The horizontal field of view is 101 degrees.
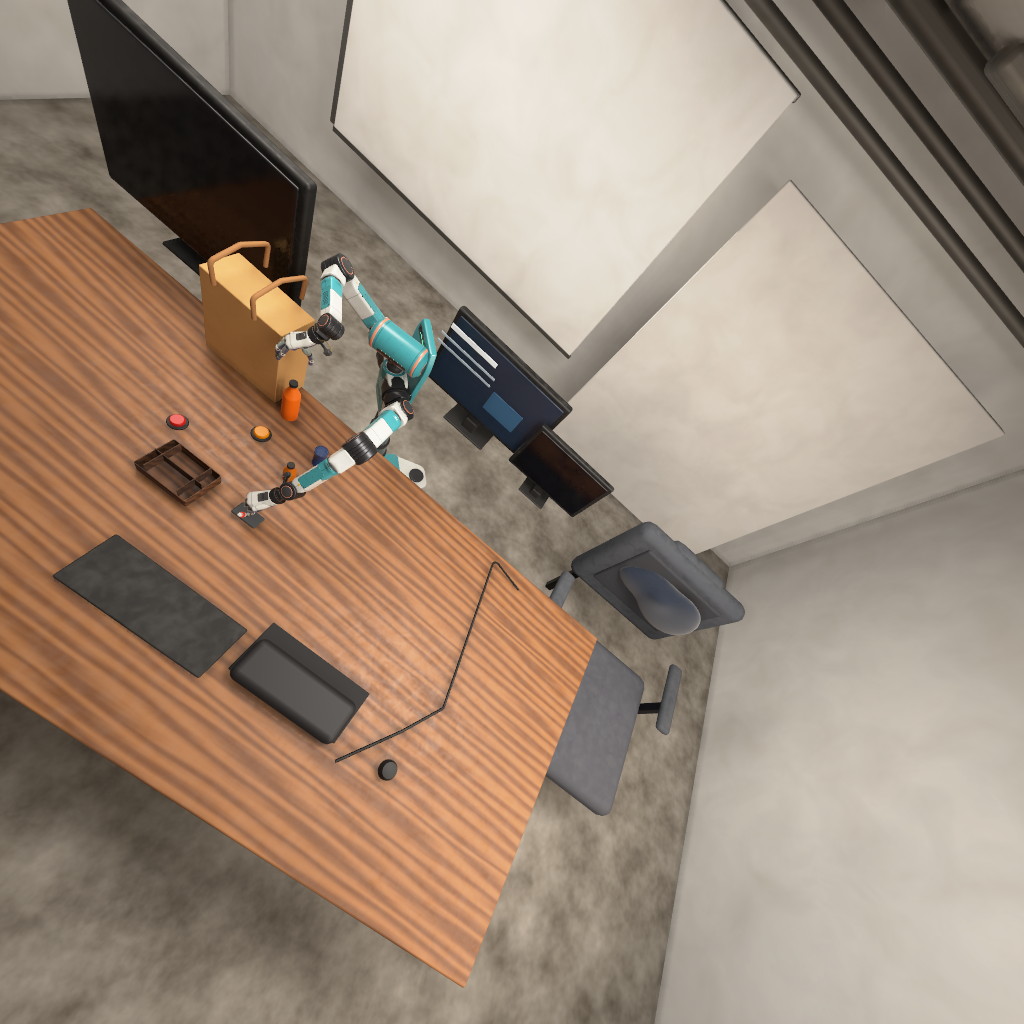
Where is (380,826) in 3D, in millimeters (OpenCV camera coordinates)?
(-473, 1130, 1496)

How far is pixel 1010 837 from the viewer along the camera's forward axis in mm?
1849

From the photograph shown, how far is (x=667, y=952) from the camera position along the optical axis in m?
2.570

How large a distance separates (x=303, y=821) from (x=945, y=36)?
3734 millimetres

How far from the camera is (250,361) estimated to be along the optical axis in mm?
1808

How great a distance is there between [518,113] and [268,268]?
179.8cm

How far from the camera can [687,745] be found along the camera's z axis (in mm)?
3315

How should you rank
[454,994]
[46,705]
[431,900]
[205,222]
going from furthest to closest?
[454,994], [205,222], [431,900], [46,705]

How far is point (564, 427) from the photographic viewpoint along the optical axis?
375.7cm

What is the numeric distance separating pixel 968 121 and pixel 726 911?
4460mm

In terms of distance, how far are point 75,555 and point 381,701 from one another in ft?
3.756

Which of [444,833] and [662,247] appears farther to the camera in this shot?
[662,247]

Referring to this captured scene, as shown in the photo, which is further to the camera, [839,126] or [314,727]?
[839,126]

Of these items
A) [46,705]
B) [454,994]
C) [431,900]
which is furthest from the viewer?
[454,994]

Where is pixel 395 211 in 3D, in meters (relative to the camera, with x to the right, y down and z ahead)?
(-1.035, -2.670, 3.698)

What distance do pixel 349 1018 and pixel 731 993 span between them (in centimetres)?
195.1

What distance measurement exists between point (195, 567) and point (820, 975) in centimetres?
337.7

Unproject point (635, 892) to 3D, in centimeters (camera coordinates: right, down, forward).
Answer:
(78.1, 240.6, 263.2)

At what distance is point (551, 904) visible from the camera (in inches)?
93.05

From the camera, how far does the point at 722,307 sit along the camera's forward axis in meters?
2.614

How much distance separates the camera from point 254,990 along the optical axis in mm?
1690

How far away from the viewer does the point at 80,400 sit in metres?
1.561

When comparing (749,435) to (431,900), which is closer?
(431,900)
